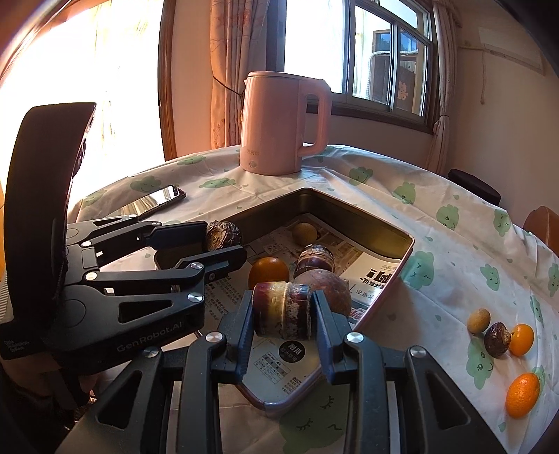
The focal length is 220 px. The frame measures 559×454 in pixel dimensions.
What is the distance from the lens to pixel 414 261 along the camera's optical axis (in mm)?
223

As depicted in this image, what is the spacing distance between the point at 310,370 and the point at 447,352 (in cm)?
12.7

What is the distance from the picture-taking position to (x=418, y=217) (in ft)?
0.979

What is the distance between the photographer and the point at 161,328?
0.242 feet

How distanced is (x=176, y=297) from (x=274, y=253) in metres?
0.149

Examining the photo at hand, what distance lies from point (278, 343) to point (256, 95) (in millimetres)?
402

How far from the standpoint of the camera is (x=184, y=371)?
0.184 ft

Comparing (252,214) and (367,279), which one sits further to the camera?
(252,214)

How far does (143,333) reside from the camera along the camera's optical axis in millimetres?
66

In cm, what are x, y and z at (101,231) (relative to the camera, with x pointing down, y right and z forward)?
(-0.7, -13.2, 11.6)

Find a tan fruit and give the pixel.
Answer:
(478,320)

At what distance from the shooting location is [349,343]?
71 millimetres

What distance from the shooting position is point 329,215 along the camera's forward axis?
0.260m

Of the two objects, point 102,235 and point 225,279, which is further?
point 225,279

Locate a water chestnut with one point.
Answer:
[497,339]

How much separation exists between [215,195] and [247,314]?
0.933 feet

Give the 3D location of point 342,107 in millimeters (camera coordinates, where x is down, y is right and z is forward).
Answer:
(-856, 389, 1143)

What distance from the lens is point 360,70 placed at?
1.122 m
